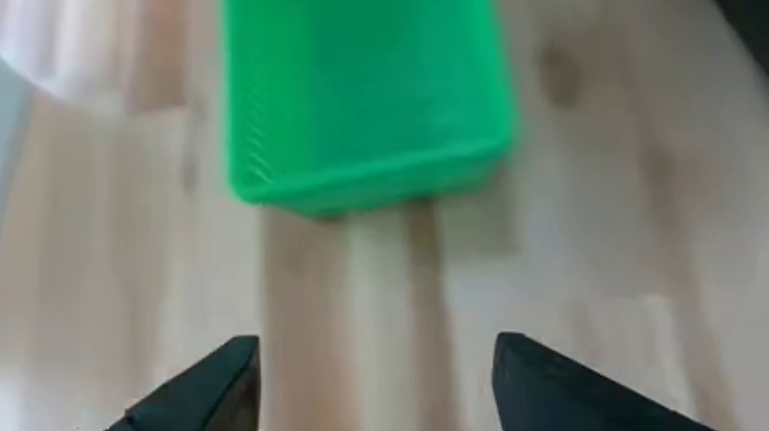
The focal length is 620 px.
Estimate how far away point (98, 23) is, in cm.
38.7
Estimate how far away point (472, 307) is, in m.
0.27
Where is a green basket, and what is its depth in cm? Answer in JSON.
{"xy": [369, 96], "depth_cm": 31.7}
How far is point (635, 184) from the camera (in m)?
0.27
